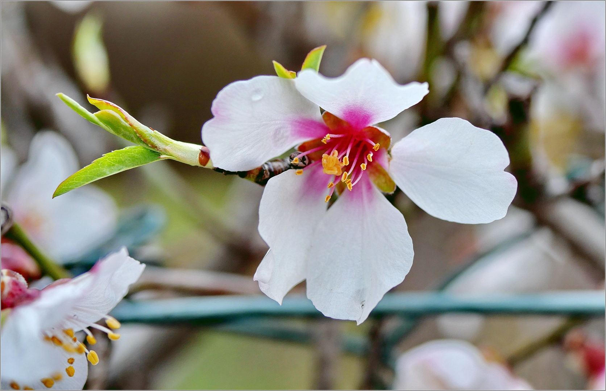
Of the cluster of stamens located at 342,158 and the pointed green leaf located at 108,167, the camera is farther from the cluster of stamens.
The distance from the camera to the white flower petal located at 357,254 comes out to 8 cm.
Point 430,203 has a depth from the camera of 8 cm.
The cluster of stamens located at 342,158 and the pointed green leaf located at 108,167 sit about 4 cm from each other.
From the viewpoint of this photo, point 393,237 is 8 cm away.
Taking depth into account, point 290,236 and the white flower petal located at 357,254 are 1 cm apart.
A string stretched from point 430,203 to point 393,146 would measure 1 cm.
